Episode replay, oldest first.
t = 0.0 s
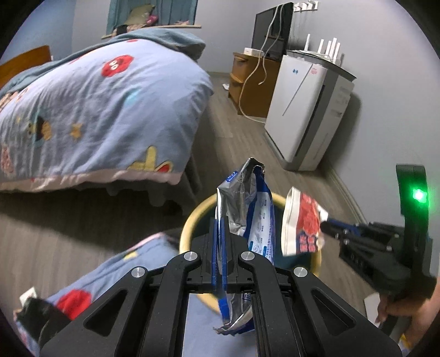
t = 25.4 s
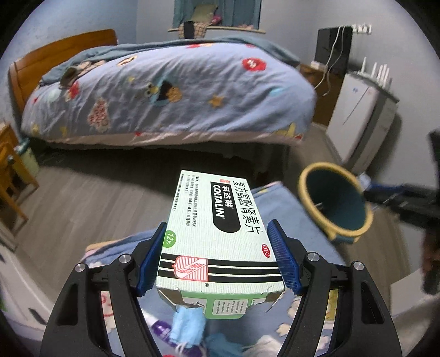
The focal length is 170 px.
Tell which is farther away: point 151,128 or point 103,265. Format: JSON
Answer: {"value": "point 151,128"}
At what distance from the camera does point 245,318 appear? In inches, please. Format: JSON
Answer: {"value_in": 8.6}
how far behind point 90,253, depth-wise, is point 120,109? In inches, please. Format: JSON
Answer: {"value_in": 11.0}
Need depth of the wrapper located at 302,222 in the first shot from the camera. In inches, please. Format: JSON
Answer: {"value_in": 8.4}
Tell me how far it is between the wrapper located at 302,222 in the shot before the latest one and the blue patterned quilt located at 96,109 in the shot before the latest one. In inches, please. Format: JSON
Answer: {"value_in": 16.7}
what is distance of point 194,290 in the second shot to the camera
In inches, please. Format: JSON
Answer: {"value_in": 2.6}
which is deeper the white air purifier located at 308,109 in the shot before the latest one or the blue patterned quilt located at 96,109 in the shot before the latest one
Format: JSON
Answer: {"value": "white air purifier"}
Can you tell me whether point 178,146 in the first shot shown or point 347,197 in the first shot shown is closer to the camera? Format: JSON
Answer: {"value": "point 178,146 in the first shot shown"}
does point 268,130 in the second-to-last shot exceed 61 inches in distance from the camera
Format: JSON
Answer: {"value": false}
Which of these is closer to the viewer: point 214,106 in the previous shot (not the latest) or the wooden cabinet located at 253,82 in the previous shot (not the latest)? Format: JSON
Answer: {"value": "wooden cabinet located at 253,82 in the previous shot (not the latest)"}
